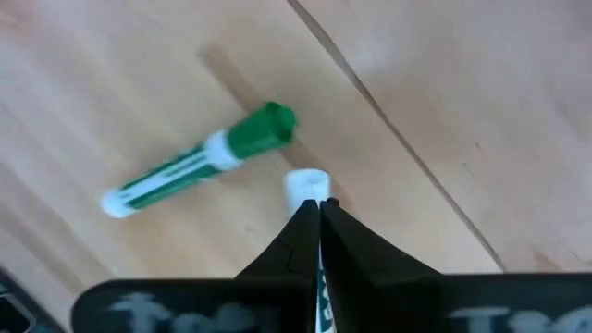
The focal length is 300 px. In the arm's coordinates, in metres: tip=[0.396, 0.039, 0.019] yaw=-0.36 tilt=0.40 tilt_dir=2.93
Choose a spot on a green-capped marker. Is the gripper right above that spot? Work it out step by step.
Green-capped marker: at (200, 162)
Where the gripper would land: (341, 185)
Error right in the image ≈ -0.058 m
Error up in the image ≈ 0.008 m
Image right, in the arm's axes = (cos(yaw), sin(yaw)) = (cos(-0.36), sin(-0.36)) = (0.936, -0.352)
Image up, in the arm's axes = (-sin(yaw), cos(yaw)) = (0.352, 0.936)
Move = error right × image right + error up × image up = -0.058 × (0.936, -0.352) + 0.008 × (0.352, 0.936) = (-0.051, 0.028) m
New position = tip + move = (0.396, 0.039) + (-0.051, 0.028) = (0.345, 0.067) m
Length of the move = √((-0.051)² + 0.028²) = 0.058 m
Lined up (within 0.02 m)? 0.058 ≥ 0.02, so no
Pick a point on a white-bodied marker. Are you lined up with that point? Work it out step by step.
White-bodied marker: at (305, 185)
Where the gripper would land: (341, 185)
Error right in the image ≈ -0.013 m
Error up in the image ≈ 0.000 m
Image right, in the arm's axes = (cos(yaw), sin(yaw)) = (cos(-0.36), sin(-0.36)) = (0.936, -0.352)
Image up, in the arm's axes = (-sin(yaw), cos(yaw)) = (0.352, 0.936)
Move = error right × image right + error up × image up = -0.013 × (0.936, -0.352) + 0.000 × (0.352, 0.936) = (-0.012, 0.005) m
New position = tip + move = (0.396, 0.039) + (-0.012, 0.005) = (0.384, 0.044) m
Length of the move = √((-0.012)² + 0.005²) = 0.013 m
Lined up (within 0.02 m)? 0.013 < 0.02, so yes
